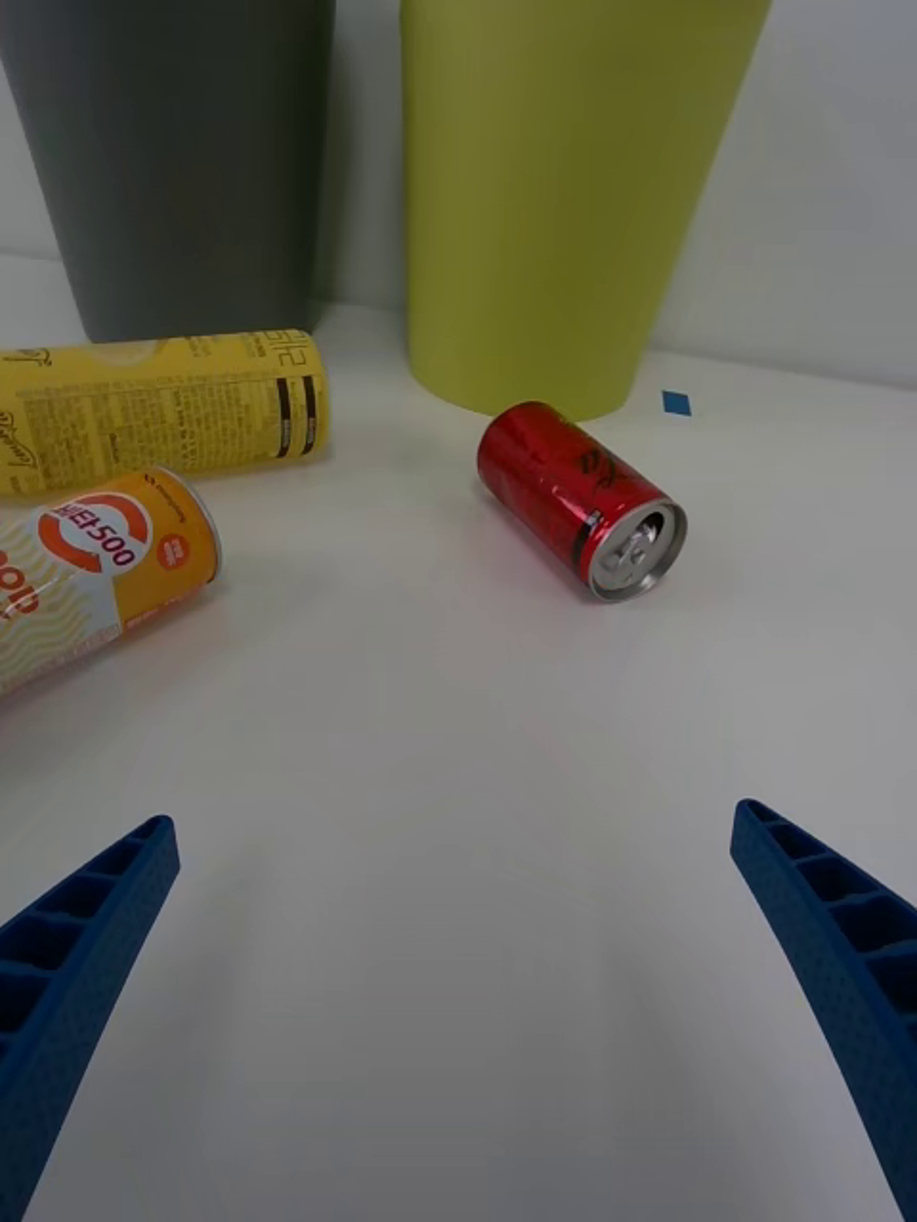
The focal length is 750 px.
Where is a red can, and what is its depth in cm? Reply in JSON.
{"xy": [579, 499], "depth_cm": 32.4}
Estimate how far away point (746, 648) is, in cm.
32.8
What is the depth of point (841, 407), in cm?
55.8
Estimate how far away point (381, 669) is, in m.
0.294
